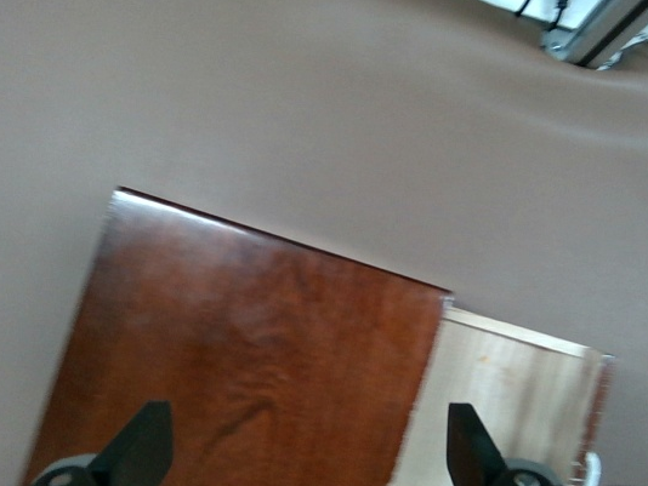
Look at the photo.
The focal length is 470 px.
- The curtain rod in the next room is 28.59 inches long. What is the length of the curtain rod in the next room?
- The curtain rod is 28.59 inches long.
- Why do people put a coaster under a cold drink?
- A coaster keeps moisture from the glass from marking the table.
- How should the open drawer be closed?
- Push its front gently inward.
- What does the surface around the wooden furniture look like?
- It is a plain, smooth greyish-beige surface.
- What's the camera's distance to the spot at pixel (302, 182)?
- 55.4 cm.
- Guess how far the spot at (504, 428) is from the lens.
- The camera is 40.0 cm from the spot at (504, 428).
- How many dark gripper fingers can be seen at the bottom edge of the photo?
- There are two dark gripper fingers.
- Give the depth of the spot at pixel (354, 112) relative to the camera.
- Depth: 55.4 cm.
